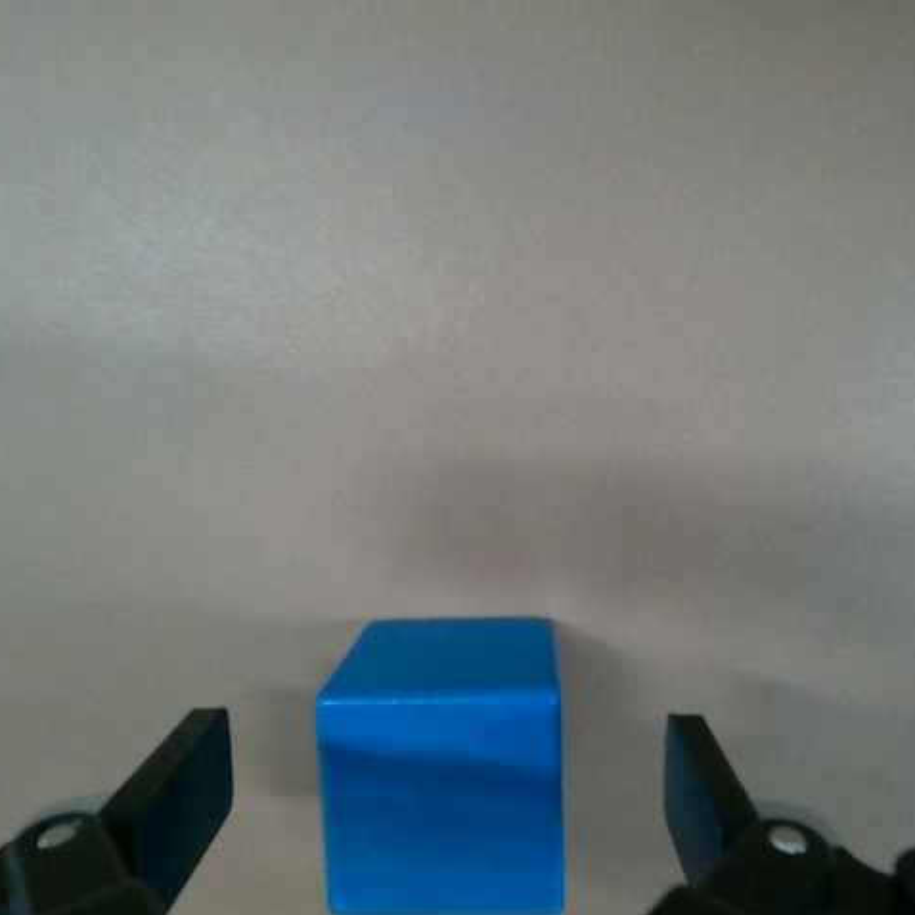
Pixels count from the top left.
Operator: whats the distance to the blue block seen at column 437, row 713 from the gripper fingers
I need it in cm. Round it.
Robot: around 2 centimeters
